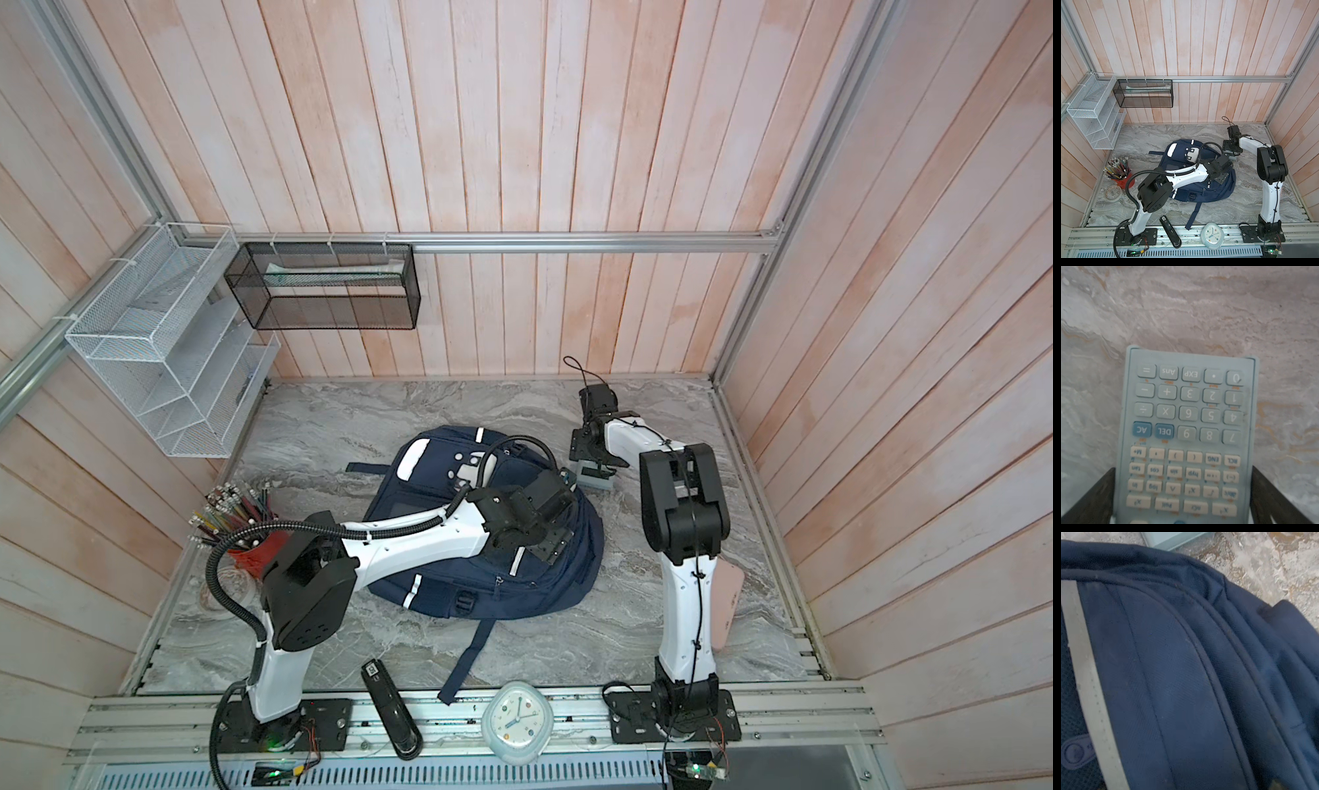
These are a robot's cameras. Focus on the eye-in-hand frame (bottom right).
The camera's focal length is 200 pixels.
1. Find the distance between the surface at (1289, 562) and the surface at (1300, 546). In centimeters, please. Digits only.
1.7
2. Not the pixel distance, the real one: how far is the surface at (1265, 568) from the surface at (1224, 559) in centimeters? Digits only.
3.6
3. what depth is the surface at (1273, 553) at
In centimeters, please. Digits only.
18.3
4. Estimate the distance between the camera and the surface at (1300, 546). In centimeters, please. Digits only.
18.3
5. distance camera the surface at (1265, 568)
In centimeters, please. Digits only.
18.1
